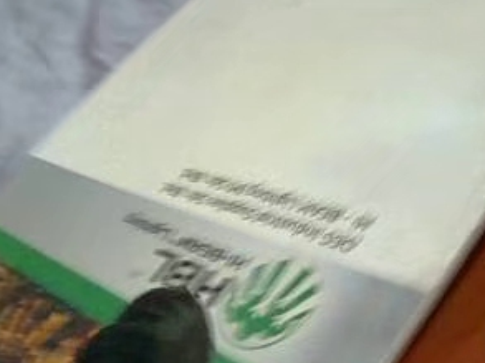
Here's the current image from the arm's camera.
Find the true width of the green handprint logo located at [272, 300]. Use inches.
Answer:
roughly 1.0 in
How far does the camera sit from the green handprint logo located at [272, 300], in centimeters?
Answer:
roughly 16.3 cm
